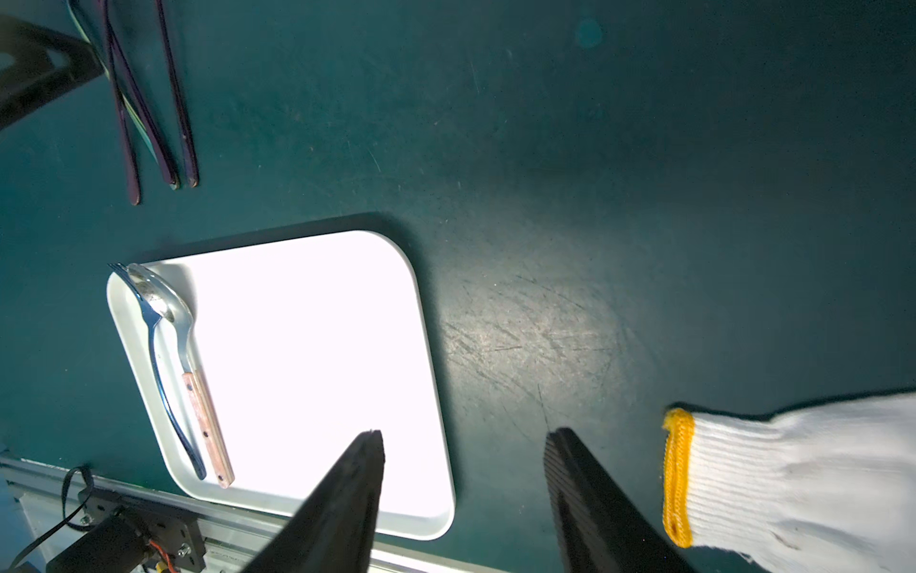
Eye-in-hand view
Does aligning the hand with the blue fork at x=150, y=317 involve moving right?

No

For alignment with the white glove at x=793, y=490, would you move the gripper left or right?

I'd say right.

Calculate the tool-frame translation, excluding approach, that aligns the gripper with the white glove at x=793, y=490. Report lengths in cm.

Go 17.4 centimeters to the right and 8.1 centimeters down.

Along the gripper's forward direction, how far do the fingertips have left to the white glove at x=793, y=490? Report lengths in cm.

4.5 centimeters or so.

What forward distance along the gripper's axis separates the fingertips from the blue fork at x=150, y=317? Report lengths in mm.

About 182 millimeters along the axis.

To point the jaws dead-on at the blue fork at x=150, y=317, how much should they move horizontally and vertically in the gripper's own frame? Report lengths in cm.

In the tool frame, pointing the fingers straight at the blue fork at x=150, y=317 calls for a shift of 28.3 centimeters to the left and 7.1 centimeters down.

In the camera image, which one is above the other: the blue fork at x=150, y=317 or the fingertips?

The blue fork at x=150, y=317 appears above the fingertips in the camera image.

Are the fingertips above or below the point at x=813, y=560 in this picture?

The fingertips appear above the point at x=813, y=560 in the picture.

